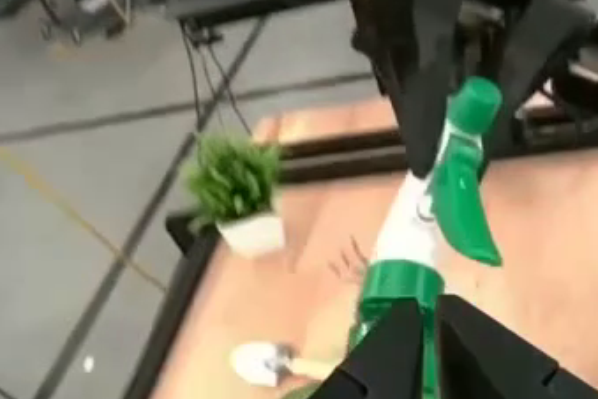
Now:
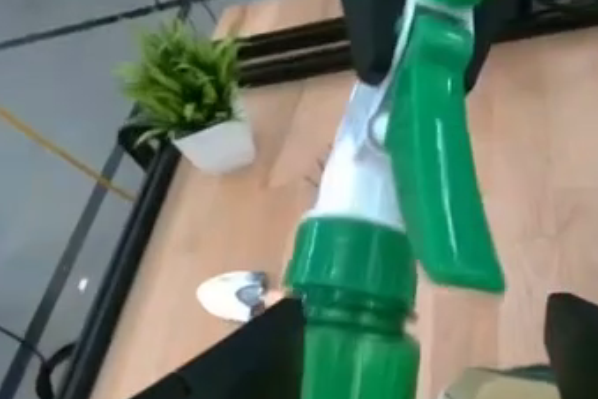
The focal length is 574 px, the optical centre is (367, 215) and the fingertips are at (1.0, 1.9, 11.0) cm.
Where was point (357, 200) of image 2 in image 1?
[411, 249]
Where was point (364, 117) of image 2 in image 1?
[414, 198]
